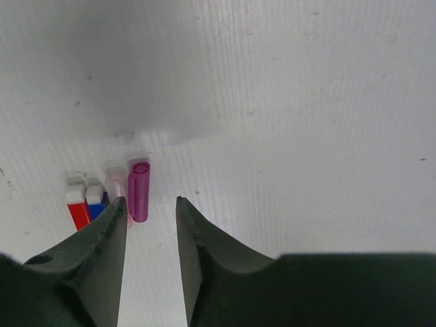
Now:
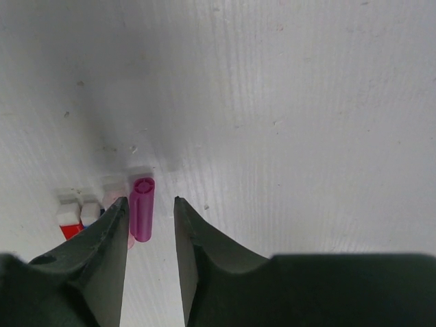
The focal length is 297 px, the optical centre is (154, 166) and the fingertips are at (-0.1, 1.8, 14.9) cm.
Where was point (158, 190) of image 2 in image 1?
[154, 173]
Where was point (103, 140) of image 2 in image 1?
[107, 127]
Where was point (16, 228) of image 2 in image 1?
[29, 209]
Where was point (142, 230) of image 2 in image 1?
[139, 210]
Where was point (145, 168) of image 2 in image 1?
[142, 153]
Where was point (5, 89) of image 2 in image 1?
[28, 81]
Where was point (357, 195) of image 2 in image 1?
[332, 183]
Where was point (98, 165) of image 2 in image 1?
[102, 150]
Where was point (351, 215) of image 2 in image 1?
[329, 204]
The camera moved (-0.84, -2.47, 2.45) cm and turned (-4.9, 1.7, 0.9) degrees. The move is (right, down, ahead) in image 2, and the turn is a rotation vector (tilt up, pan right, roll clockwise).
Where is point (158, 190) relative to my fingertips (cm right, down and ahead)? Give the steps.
In image 1: (154, 173)
Lens distortion: small
Without the rotation = (154, 173) rotated by (4.9, -1.7, -0.9) degrees = (145, 148)
Shift in y = 148 − 190 = -42 px
Pixels from centre = 148 − 166 = -18 px
Depth = (focal length × move down − pixels from centre × move ahead) / shift = (297 × (-2.47) − (-18) × 2.45) / (-42) = (-733.59 − (-44.1)) / (-42) = -689.49 / (-42) = 16.4 cm
Right of the camera = (x − centre x) × depth / focal length = (158 − 154) × 16.4 / 297 = 0.2 cm
Down from the camera = (y − centre y) × depth / focal length = (190 − 166) × 16.4 / 297 = 1.3 cm
From the fingertips = (right, down, depth) − fingertips = (0.2, 1.3, 16.4) − (-0.1, 1.8, 14.9) = (0.3, -0.5, 1.5) cm
Is that point where the fingertips would close? maybe
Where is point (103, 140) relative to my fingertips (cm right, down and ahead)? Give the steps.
In image 1: (107, 127)
Lens distortion: small
Without the rotation = (107, 127) rotated by (4.9, -1.7, -0.9) degrees = (96, 101)
Shift in y = 101 − 140 = -39 px
Pixels from centre = 101 − 166 = -65 px
Depth = (focal length × move down − pixels from centre × move ahead) / shift = (297 × (-2.47) − (-65) × 2.45) / (-39) = (-733.59 − (-159.25)) / (-39) = -574.34 / (-39) = 14.7 cm
Right of the camera = (x − centre x) × depth / focal length = (103 − 154) × 14.7 / 297 = -2.5 cm
Down from the camera = (y − centre y) × depth / focal length = (140 − 166) × 14.7 / 297 = -1.3 cm
From the fingertips = (right, down, depth) − fingertips = (-2.5, -1.3, 14.7) − (-0.1, 1.8, 14.9) = (-2.4, -3.1, -0.2) cm
Is that point where the fingertips would close? no
